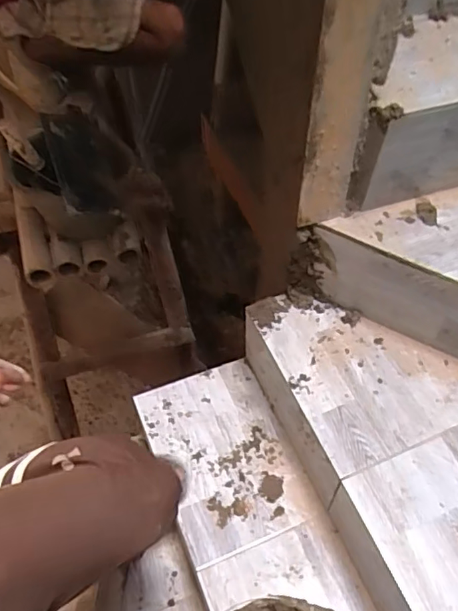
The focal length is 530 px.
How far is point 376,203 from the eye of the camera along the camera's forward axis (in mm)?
997

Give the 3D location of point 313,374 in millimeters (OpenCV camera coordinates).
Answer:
(161, 131, 978)

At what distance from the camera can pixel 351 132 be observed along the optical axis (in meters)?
0.848

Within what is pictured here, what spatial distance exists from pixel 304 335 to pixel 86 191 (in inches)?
22.97

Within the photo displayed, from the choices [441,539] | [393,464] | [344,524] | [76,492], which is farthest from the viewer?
[344,524]

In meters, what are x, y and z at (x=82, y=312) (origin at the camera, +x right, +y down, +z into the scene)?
(-0.466, 0.028, 1.742)

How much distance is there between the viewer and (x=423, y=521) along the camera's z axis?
806 millimetres

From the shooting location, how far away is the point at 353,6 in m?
0.694

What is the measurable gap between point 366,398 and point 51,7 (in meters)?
1.096

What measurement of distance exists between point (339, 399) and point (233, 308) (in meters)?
1.712

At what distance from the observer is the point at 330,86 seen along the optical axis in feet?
2.507

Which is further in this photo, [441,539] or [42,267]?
[42,267]

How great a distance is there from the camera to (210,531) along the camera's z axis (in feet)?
3.215

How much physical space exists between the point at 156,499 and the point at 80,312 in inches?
50.19

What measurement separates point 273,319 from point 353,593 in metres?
0.530

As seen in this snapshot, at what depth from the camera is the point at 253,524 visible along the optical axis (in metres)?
0.989

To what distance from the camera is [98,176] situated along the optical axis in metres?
1.189

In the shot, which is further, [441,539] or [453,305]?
[453,305]

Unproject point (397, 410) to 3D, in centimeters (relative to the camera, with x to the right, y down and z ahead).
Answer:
(30.5, 19.2, 92.7)

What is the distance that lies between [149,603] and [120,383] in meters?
1.345

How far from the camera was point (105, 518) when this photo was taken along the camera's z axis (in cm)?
51.5

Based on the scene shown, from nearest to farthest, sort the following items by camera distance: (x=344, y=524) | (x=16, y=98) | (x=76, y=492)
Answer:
(x=76, y=492) < (x=344, y=524) < (x=16, y=98)

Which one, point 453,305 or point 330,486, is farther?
point 330,486
